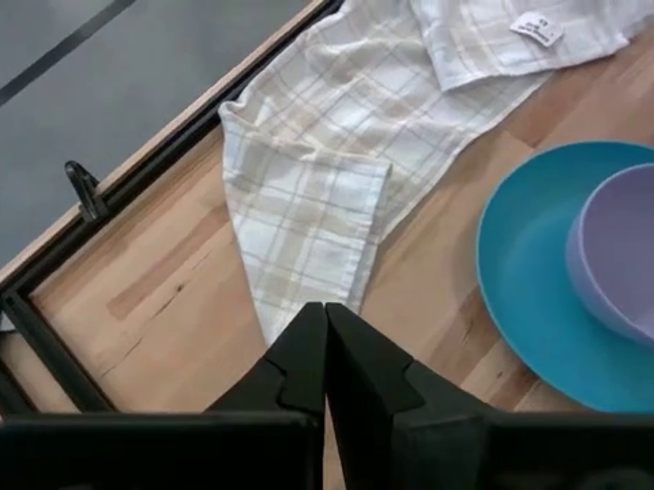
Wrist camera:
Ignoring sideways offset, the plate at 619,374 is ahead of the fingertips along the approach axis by 216mm.
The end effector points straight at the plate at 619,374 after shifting 268mm to the right and 172mm down.
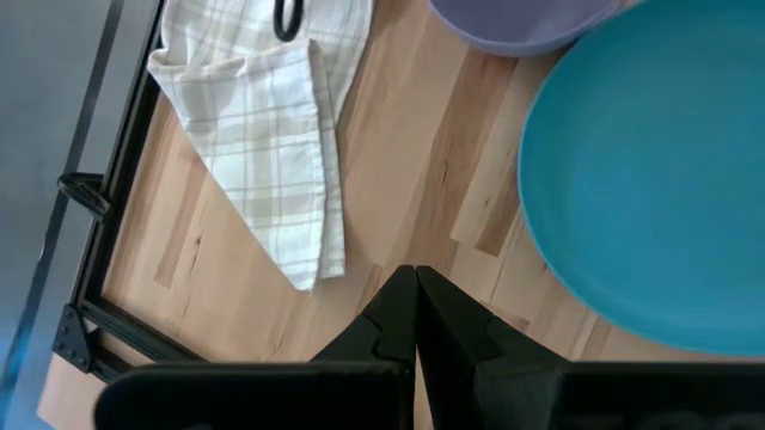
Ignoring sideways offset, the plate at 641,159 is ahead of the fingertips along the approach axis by 201mm.
